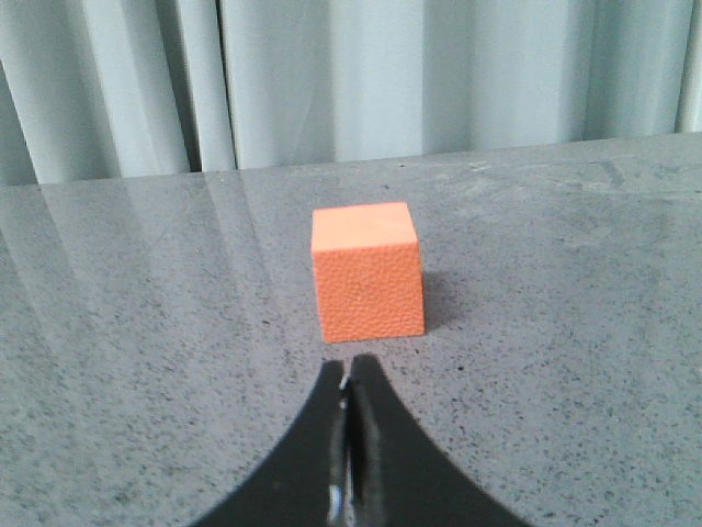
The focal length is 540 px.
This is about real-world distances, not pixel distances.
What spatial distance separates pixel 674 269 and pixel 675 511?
0.664ft

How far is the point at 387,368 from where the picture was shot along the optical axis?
11.46 inches

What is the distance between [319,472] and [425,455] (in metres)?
0.015

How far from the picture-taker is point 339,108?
26.06 inches

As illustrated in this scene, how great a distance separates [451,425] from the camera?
24.8 centimetres

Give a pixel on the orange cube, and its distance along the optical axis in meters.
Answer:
(368,271), 0.295 meters

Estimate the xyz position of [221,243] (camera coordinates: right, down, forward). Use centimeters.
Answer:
(-11.0, -0.7, 46.8)

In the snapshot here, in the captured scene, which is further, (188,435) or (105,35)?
(105,35)

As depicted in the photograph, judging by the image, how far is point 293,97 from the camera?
0.651 metres

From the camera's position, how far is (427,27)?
0.600 m

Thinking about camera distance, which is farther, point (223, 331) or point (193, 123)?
point (193, 123)

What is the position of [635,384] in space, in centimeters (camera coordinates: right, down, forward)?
(13.8, 6.4, 26.2)

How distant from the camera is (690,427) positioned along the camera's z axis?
234mm

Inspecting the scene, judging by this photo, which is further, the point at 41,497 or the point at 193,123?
the point at 193,123

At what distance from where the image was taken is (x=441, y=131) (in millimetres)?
660

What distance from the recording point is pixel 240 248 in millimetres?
453

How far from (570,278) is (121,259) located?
34.9 cm

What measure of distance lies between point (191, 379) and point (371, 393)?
225 mm
